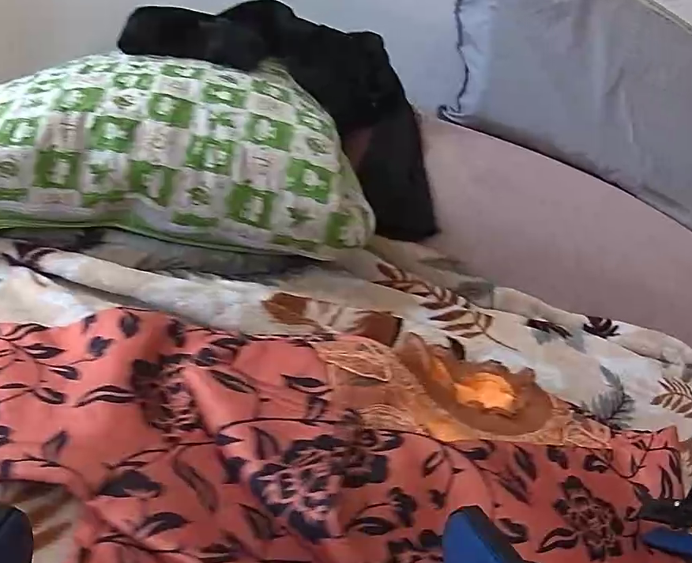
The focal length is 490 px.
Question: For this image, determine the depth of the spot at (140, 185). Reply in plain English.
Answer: The depth of the spot at (140, 185) is 41.7 cm.

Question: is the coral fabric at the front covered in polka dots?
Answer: no, it has a dark floral and leaf pattern.

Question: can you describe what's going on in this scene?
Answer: a coral garment or fabric with dark flowers is spread over a cream blanket with a leaf print. behind it are a green and white checked pillow with a black piece of fabric draped by it, and a grey cushion in the upper right. parts of blue gripper fingers show along the bottom edge.

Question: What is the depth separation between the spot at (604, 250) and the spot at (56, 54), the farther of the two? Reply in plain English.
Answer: Subtracting the depth of the spot at (604, 250) from that of the spot at (56, 54) gives 19.8 cm.

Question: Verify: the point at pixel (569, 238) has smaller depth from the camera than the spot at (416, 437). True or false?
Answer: False

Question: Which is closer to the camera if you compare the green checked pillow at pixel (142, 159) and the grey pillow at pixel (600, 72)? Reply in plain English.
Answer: In the depth comparison of the green checked pillow at pixel (142, 159) and the grey pillow at pixel (600, 72), the closer one is the green checked pillow.

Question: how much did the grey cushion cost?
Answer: i can't tell its price from a photo.

